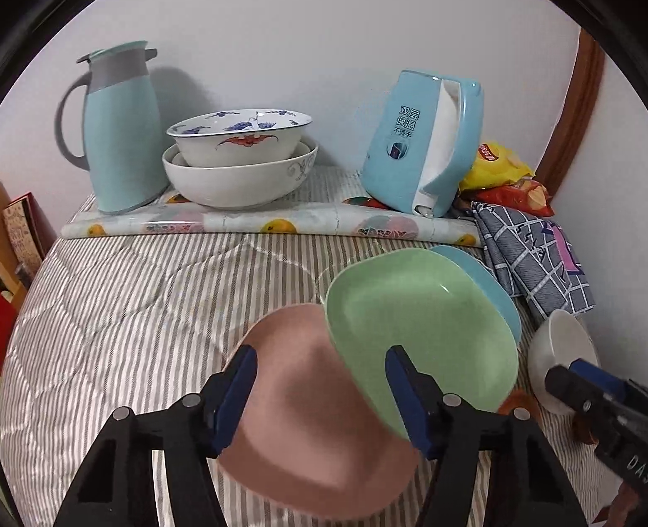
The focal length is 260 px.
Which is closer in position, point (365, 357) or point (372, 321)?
point (365, 357)

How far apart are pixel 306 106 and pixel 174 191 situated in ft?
0.790

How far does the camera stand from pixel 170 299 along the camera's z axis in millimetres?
205

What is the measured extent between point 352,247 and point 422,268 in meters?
0.099

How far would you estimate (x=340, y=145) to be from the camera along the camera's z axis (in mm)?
409

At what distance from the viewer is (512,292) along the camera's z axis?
26.1 centimetres

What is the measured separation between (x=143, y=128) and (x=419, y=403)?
38.0 cm

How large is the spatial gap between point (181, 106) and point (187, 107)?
0.43 inches

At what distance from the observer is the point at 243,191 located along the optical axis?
0.791 ft

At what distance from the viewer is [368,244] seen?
11.56 inches

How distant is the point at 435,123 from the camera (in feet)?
0.815

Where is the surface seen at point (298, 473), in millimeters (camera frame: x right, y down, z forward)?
(-17, 136, 125)

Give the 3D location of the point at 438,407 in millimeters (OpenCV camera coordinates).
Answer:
(38, 46, 68)

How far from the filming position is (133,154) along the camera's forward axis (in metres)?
0.238

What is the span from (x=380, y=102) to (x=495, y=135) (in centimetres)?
26.8

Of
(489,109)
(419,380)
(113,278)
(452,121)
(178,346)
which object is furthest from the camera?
(489,109)

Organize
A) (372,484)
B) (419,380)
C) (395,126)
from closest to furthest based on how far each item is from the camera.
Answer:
(419,380)
(372,484)
(395,126)

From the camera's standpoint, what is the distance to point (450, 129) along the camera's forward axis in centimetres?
23.5

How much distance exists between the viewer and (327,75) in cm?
31.9

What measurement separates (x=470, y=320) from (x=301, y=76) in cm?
39.1

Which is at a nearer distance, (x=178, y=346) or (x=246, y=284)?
(x=178, y=346)

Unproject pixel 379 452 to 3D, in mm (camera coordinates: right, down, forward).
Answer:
(38, 127, 136)
